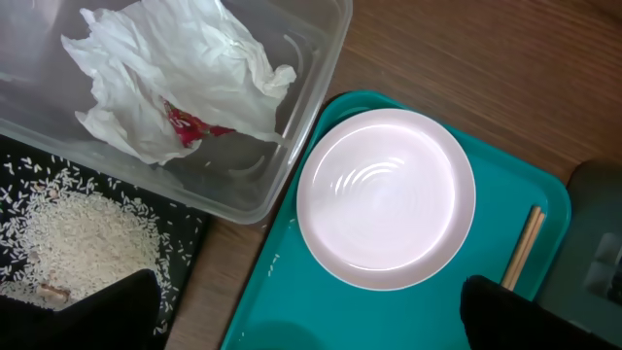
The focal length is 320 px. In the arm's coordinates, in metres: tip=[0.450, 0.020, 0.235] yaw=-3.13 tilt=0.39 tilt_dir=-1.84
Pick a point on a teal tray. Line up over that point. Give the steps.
Teal tray: at (303, 311)
Going straight down, the gripper lands at: (285, 191)
Error right in the picture ≈ 0.020 m
Error up in the picture ≈ -0.133 m
Picture right, in the arm's axes = (cos(yaw), sin(yaw)) = (cos(-3.13), sin(-3.13)) = (-1.000, -0.012)
Picture up, in the arm's axes = (-sin(yaw), cos(yaw)) = (0.012, -1.000)
Move = error right × picture right + error up × picture up = 0.020 × (-1.000, -0.012) + (-0.133) × (0.012, -1.000) = (-0.022, 0.133) m
Goal = tip + move = (0.450, 0.020) + (-0.022, 0.133) = (0.428, 0.153) m
Distance to move = √((-0.022)² + 0.133²) = 0.135 m
Lined up to begin with (within 0.02 m)? 0.135 ≥ 0.02, so no
